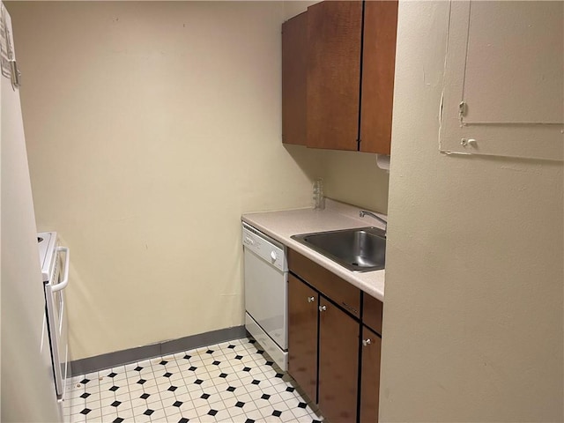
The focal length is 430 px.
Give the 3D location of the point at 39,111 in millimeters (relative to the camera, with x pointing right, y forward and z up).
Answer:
(-1297, 2324, 534)

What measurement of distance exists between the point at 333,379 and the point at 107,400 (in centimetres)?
131

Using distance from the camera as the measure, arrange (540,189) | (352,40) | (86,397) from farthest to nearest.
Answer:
1. (86,397)
2. (352,40)
3. (540,189)

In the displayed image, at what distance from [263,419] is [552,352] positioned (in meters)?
1.79

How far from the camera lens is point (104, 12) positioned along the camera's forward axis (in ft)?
7.72

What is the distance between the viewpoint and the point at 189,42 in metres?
2.55

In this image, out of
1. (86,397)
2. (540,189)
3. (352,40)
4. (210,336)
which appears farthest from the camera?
(210,336)

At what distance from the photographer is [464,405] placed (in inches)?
38.4

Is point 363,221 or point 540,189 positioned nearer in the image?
point 540,189

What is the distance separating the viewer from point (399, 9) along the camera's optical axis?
109 centimetres

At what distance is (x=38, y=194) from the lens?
2.39 meters

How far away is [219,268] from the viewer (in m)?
2.91

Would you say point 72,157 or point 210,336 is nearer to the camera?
point 72,157

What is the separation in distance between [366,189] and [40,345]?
198 cm

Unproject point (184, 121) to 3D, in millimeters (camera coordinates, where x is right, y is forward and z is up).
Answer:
(-591, 2641, 548)

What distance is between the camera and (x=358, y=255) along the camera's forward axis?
2479 millimetres

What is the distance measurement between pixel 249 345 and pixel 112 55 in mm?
2015

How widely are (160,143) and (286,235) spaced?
964mm

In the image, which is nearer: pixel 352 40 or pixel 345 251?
pixel 352 40

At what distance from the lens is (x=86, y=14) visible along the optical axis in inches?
91.4

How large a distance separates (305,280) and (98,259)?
50.3 inches

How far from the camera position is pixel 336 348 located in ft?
6.40

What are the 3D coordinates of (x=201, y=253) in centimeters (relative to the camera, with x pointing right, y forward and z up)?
(-53, 284, -27)
